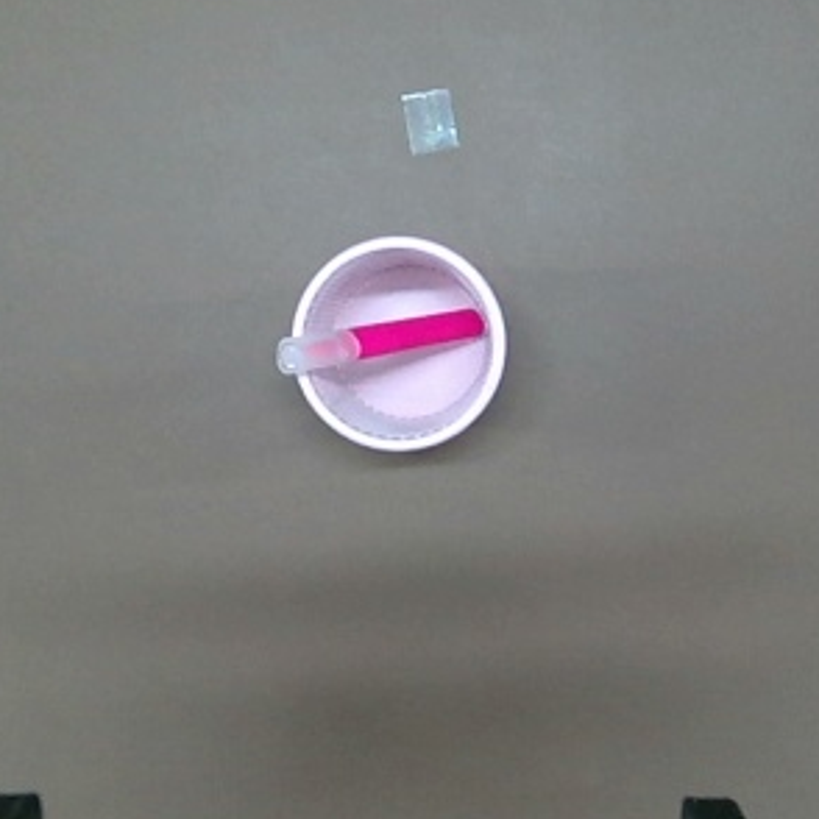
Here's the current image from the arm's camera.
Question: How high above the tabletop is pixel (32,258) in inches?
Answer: 0.0 in

